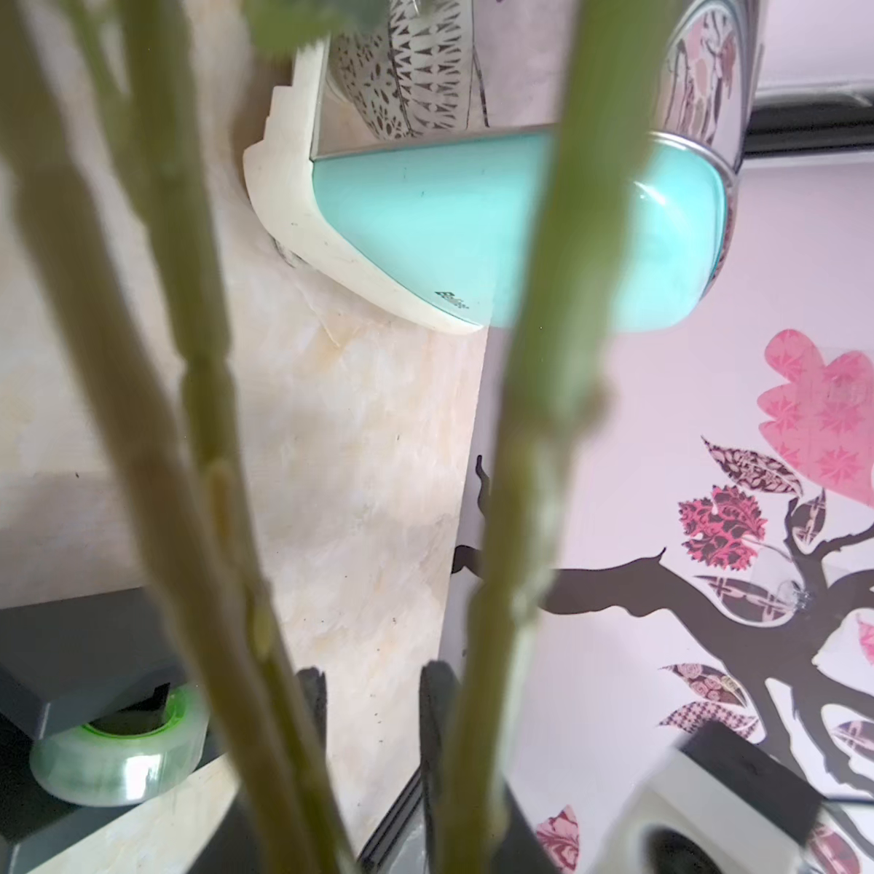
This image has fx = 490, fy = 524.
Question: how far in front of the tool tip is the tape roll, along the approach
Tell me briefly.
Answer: 17 millimeters more.

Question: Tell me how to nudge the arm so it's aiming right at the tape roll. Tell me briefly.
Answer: Approximately 74 millimeters to the left and 52 millimeters down.

